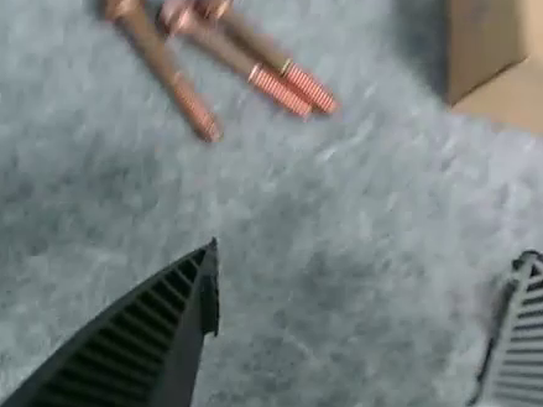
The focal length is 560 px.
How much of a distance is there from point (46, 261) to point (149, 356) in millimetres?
114

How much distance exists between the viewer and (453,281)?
0.240 meters

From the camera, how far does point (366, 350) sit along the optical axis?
0.219 metres

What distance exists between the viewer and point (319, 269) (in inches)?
8.80

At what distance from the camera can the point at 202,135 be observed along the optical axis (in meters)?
0.223

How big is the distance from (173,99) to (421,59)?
0.126 m

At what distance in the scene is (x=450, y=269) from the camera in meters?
0.241

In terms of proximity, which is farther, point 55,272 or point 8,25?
point 8,25

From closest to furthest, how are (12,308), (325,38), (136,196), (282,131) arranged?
(12,308) < (136,196) < (282,131) < (325,38)

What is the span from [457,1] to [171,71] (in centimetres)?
15.2

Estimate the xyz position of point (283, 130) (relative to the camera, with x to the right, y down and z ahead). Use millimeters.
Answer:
(5, -31, 238)

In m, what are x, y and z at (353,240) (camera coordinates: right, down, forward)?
(0.033, 0.015, 0.232)

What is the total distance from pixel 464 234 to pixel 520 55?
78 millimetres

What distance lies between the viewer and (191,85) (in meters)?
0.223

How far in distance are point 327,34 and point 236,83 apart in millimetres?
55

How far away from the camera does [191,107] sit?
221 mm

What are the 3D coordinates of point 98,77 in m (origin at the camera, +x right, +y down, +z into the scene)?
(-0.070, -0.051, 0.220)

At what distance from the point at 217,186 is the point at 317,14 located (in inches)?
4.02

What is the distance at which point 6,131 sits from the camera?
20.3 centimetres

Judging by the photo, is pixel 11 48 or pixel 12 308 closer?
pixel 12 308

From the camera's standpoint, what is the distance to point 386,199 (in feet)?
0.795

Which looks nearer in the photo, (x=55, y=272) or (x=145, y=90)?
(x=55, y=272)

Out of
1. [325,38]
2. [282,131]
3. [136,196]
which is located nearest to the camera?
[136,196]
